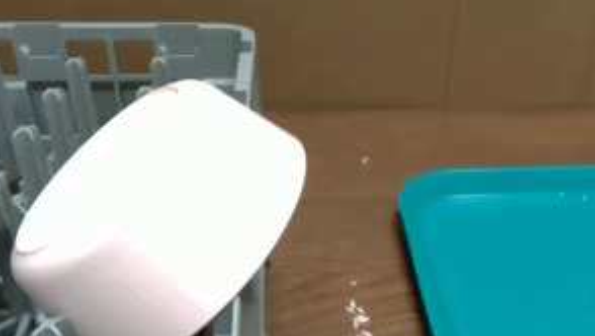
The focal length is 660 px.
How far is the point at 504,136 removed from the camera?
1.860 feet

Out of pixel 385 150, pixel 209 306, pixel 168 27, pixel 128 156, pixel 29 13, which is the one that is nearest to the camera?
pixel 209 306

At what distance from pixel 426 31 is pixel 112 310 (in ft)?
1.443

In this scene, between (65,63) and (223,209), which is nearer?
(223,209)

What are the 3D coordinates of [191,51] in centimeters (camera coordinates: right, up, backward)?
(-7.5, 8.5, -50.9)

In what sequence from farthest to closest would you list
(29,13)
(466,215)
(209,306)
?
(29,13) → (466,215) → (209,306)

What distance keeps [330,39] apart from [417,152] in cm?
13.4

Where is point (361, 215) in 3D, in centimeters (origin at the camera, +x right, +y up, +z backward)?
(4.6, -3.3, -45.9)

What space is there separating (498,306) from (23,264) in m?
0.244

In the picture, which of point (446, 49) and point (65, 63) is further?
point (446, 49)

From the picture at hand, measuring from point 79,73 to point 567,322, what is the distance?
14.59 inches

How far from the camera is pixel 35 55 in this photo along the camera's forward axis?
506 mm

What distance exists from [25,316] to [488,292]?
9.68 inches

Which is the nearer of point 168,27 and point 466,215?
point 466,215

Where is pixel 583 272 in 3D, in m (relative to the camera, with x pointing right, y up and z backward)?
(0.177, -0.064, -0.383)

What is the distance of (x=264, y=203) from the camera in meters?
0.230

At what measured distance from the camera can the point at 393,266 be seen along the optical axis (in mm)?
404

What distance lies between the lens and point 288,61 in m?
0.605

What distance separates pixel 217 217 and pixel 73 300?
53 mm

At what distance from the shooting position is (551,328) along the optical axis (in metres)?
0.340

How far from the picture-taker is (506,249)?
1.338 ft

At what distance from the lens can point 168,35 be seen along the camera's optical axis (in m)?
0.505

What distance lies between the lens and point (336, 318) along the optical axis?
36.4 cm
